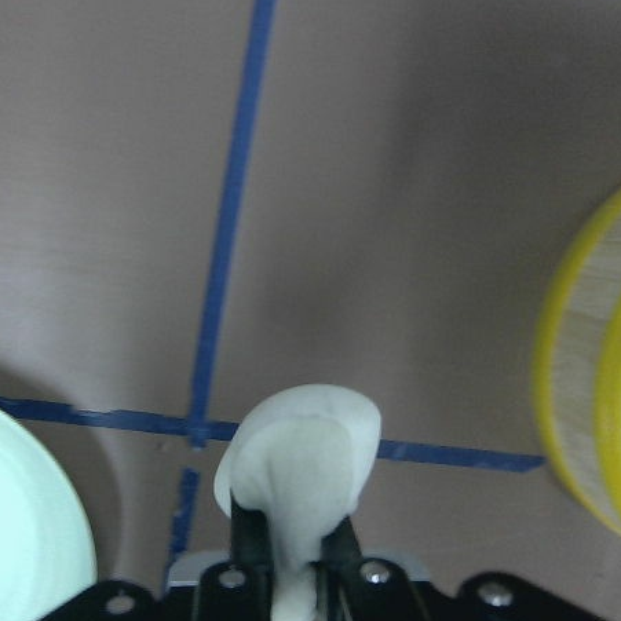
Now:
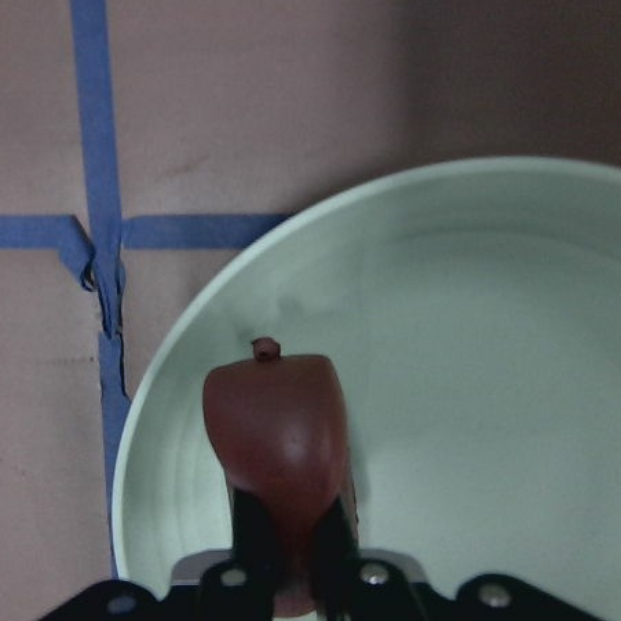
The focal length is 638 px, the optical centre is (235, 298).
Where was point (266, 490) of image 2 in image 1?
moved
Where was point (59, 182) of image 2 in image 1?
out of view
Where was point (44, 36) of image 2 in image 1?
out of view
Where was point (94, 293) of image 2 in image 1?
out of view
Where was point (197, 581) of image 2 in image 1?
on the gripper
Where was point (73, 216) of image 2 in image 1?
out of view
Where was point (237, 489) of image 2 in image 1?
on the gripper
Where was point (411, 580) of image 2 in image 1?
on the gripper
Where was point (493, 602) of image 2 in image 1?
on the gripper
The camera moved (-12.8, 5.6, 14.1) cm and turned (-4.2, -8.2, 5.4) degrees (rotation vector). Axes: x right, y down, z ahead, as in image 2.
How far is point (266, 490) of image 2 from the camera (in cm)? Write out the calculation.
Match in image 1: it moved, so can't triangulate
Estimated depth ≈ 14.4 cm
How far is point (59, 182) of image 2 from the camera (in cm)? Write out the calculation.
Match in image 1: out of view, so can't triangulate
Estimated depth ≈ 18.8 cm
